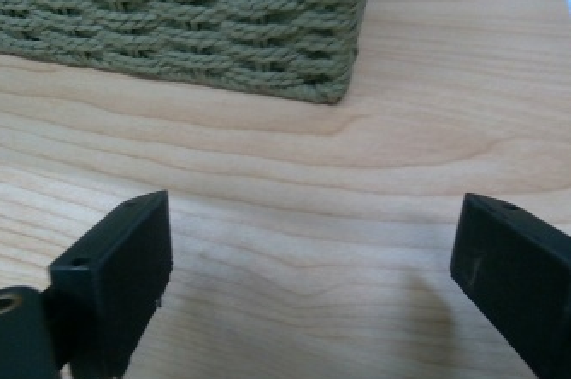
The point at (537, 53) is 0.0 in above the table.
